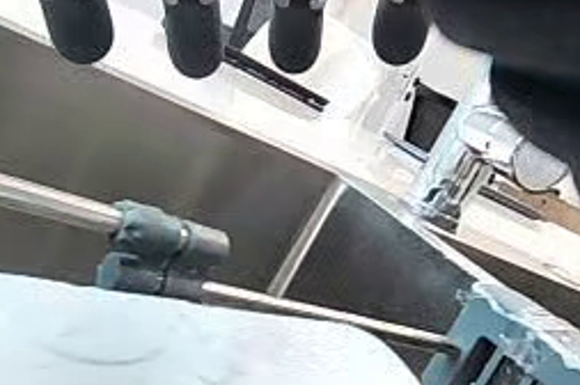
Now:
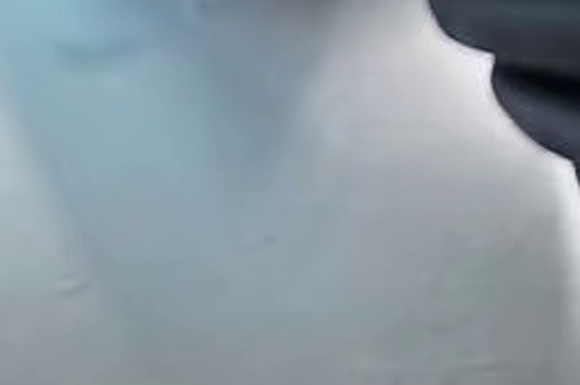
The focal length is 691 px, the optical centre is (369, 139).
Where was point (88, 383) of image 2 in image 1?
out of view
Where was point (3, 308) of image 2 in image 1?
out of view
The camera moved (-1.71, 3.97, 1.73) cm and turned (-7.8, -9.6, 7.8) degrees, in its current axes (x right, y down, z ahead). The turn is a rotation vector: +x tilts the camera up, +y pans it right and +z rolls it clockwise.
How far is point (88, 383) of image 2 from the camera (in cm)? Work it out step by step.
In image 1: out of view, so can't triangulate
Depth by eye ≈ 7.0 cm
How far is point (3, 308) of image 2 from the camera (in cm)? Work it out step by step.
In image 1: out of view, so can't triangulate
Depth by eye ≈ 6.7 cm
